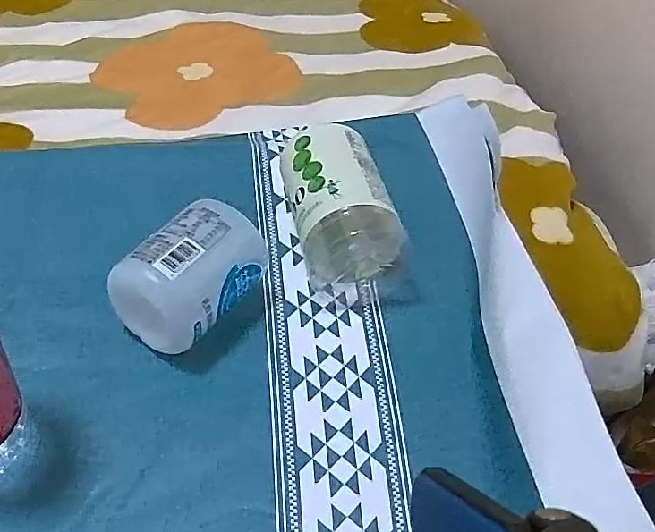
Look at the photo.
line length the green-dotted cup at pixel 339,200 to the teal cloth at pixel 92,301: 0.161 m
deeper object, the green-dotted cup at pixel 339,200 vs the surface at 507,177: the surface at 507,177
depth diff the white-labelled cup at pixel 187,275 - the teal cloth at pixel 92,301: -0.051 m
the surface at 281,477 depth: 0.327 m
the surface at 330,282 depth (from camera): 0.418 m
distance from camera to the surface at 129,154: 0.494 m
